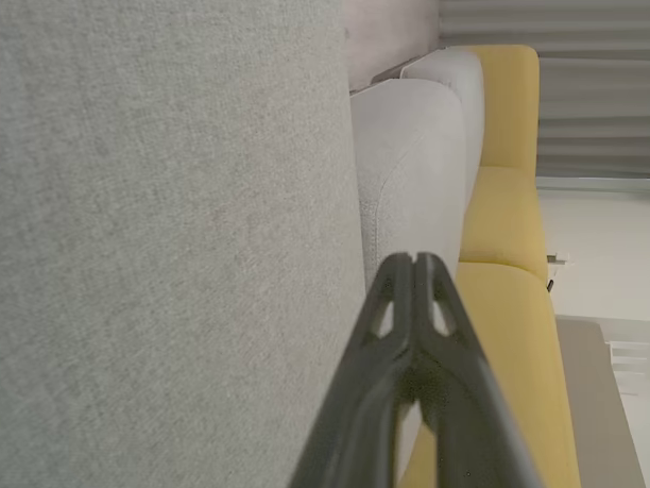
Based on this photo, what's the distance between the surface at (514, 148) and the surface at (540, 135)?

89 centimetres.

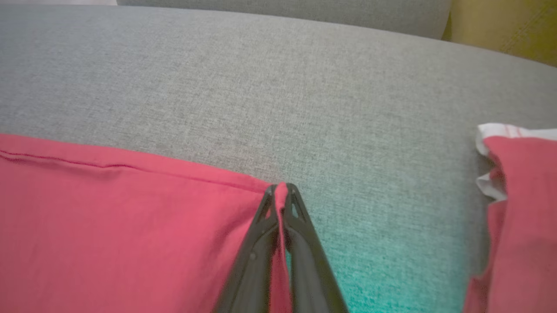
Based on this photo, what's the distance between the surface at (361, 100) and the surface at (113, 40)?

20 centimetres.

